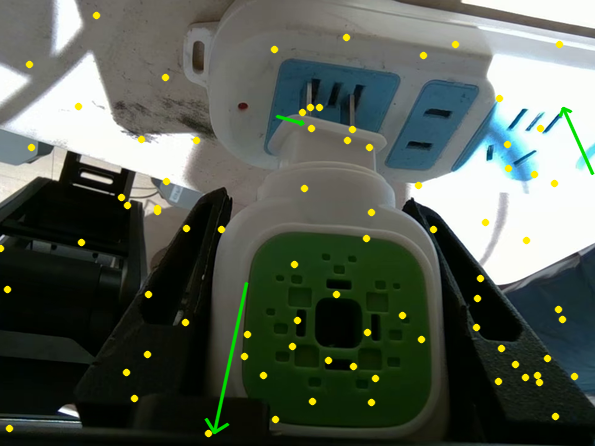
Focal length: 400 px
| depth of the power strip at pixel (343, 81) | 4.5 inches. |
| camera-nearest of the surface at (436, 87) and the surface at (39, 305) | The surface at (436, 87). |
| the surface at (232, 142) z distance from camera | 5.0 inches. |
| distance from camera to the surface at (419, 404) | 2.9 inches. |
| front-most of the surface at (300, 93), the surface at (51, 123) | The surface at (300, 93). |
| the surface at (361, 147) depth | 4.1 inches. |
